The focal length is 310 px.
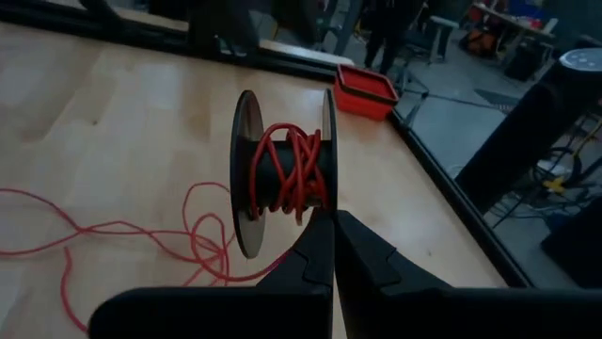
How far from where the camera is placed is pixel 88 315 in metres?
0.213

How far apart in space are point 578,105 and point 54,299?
997mm

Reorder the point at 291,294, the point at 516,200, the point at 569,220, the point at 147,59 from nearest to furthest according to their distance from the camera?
the point at 291,294 < the point at 147,59 < the point at 569,220 < the point at 516,200

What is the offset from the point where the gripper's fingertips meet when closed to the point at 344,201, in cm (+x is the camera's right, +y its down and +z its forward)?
(4.1, 2.1, 27.7)

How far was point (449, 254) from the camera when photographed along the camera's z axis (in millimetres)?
370

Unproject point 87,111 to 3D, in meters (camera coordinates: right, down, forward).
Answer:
(-0.265, -0.073, 0.370)

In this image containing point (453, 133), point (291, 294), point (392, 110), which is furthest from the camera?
point (453, 133)

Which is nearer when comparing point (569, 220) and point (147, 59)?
point (147, 59)

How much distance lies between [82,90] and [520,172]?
103.3 centimetres

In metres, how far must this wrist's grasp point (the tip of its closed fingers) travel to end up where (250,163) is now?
0.039

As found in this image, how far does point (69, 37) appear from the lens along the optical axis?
0.484 meters

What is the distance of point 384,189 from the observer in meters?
0.430

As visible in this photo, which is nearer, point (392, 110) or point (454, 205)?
point (454, 205)

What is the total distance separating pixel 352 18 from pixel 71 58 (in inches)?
95.06

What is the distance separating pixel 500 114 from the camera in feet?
11.187

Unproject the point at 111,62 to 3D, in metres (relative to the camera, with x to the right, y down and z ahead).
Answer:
(-0.297, -0.167, 0.466)

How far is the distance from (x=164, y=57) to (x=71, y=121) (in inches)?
8.86

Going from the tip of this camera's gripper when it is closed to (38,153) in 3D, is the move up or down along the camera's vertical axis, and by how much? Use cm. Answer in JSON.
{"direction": "up", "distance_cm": 3.6}

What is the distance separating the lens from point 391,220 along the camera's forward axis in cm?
38.5

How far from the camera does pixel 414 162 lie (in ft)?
1.683

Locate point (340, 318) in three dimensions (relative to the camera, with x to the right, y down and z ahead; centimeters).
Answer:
(3.3, 13.0, 26.7)

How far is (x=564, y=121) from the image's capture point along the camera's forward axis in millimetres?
745

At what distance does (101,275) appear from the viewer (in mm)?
235

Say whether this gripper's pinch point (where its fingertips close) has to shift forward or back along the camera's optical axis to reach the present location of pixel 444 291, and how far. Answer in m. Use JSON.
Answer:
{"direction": "back", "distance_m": 0.072}

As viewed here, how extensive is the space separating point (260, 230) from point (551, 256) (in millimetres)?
2188

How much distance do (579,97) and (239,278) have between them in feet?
2.837
